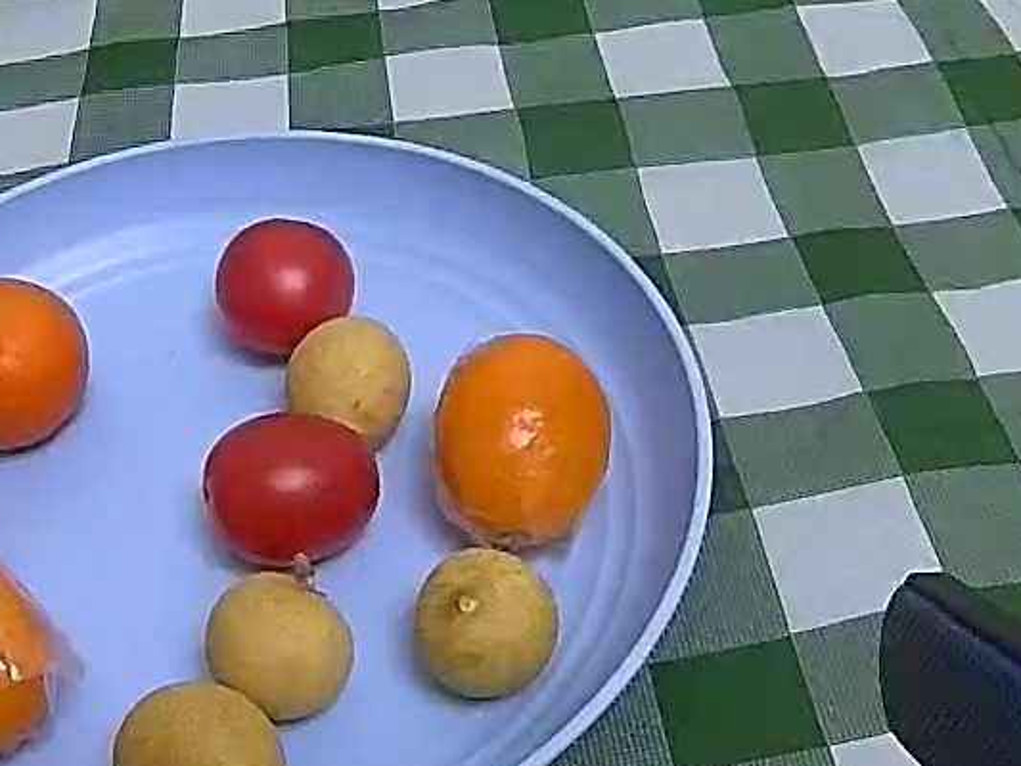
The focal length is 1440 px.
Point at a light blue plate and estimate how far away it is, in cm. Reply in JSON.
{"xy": [94, 516], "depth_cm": 29.1}
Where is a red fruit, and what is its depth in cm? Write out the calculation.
Position in the image: (286, 274)
Opposite edges: (224, 323), (336, 240)
Size in pixels = sqrt((336 - 224)^2 + (323 - 240)^2) = 139 px
True size: about 3.1 cm
Depth = focal length * true size / size in pixels = 1440 * 3.1 / 139 = 32.1 cm
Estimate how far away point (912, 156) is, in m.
0.367
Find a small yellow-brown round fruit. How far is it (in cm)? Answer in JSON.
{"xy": [190, 759], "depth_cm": 22.3}
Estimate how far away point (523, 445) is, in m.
0.264
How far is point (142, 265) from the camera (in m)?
0.344
